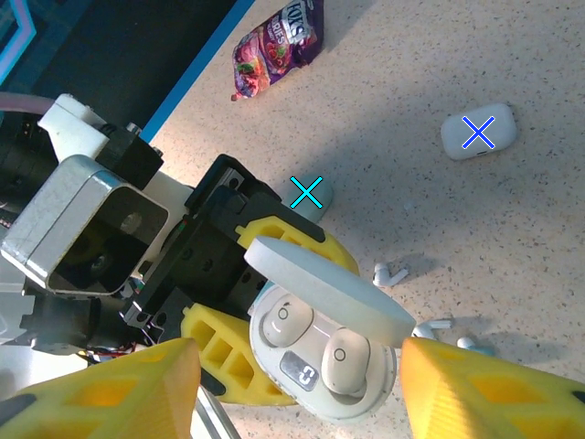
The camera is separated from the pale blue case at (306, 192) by 38 cm.
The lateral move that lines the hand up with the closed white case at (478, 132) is 16 cm right.
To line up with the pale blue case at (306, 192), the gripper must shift right.
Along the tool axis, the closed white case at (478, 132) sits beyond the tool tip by 25 cm.
